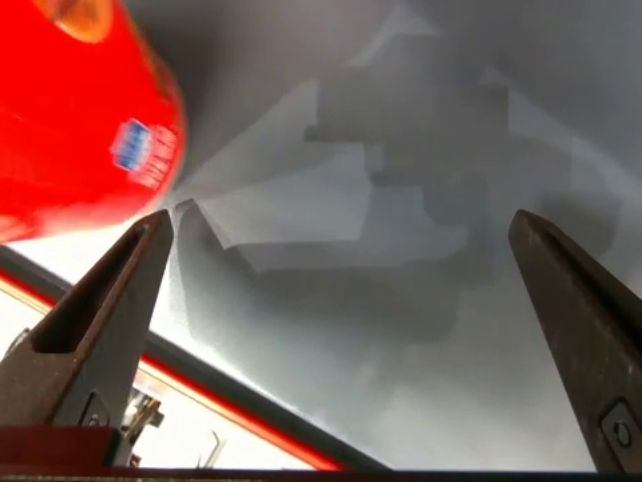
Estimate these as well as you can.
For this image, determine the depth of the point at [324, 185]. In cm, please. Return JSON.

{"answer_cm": 13.7}

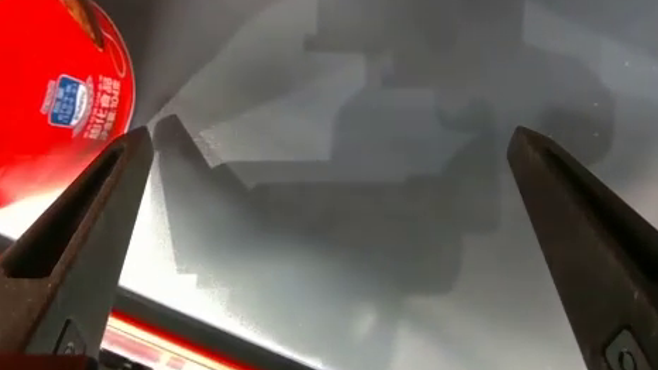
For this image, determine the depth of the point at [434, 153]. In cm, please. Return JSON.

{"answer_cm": 14.7}

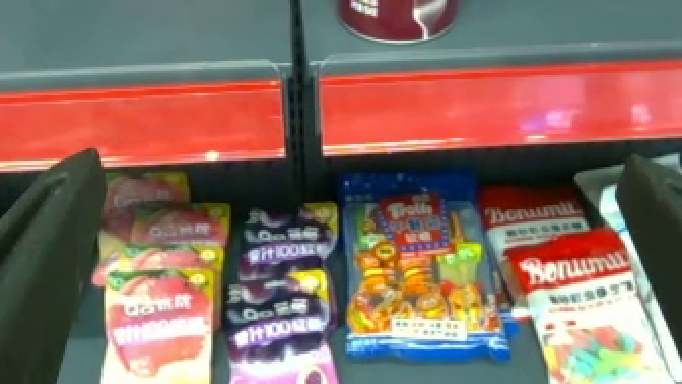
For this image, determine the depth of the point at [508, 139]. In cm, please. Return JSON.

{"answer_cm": 35.2}

